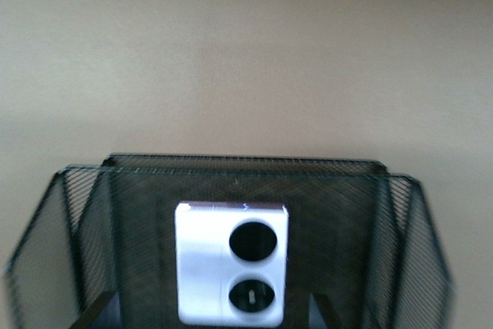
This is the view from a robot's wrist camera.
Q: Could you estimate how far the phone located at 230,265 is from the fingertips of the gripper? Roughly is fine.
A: Close to 0.06 m.
